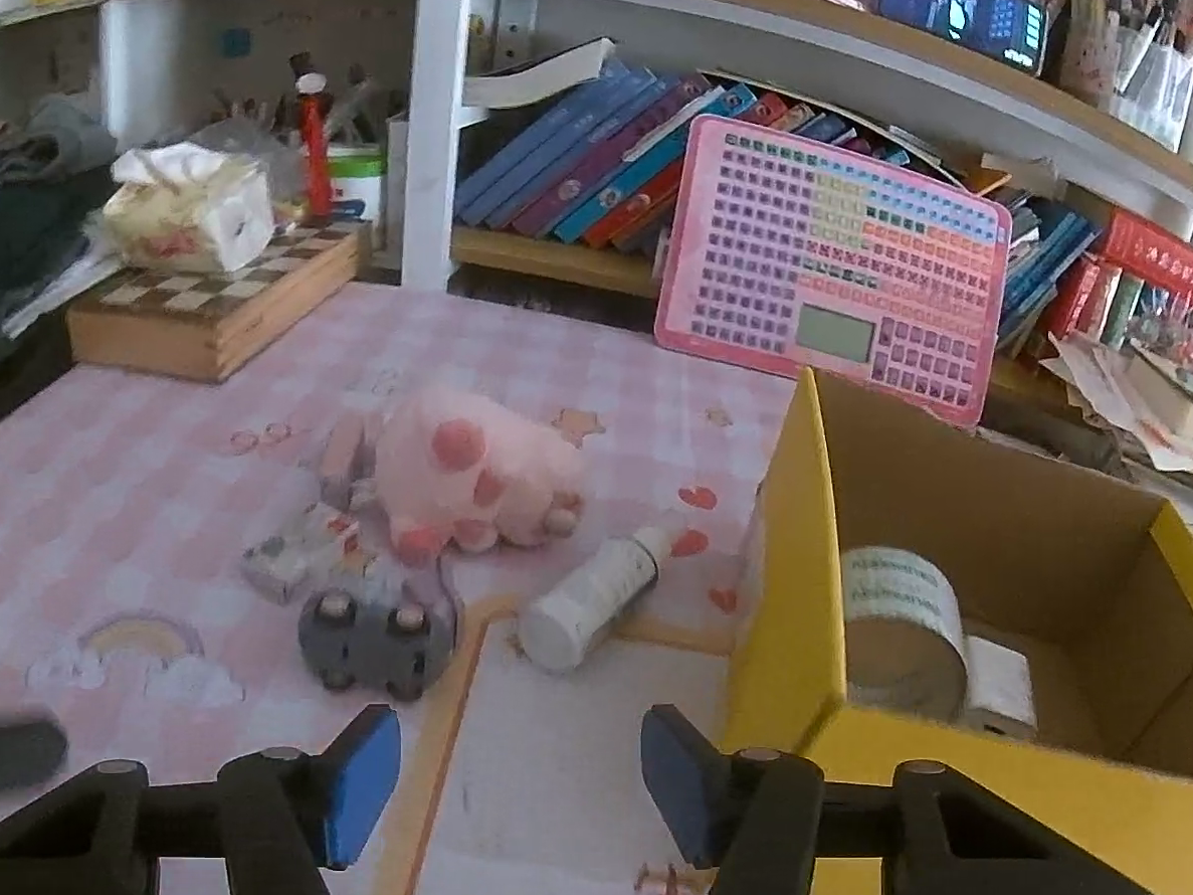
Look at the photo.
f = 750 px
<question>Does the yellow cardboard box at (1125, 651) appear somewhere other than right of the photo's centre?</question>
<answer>no</answer>
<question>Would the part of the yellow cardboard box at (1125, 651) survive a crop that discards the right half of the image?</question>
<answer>no</answer>
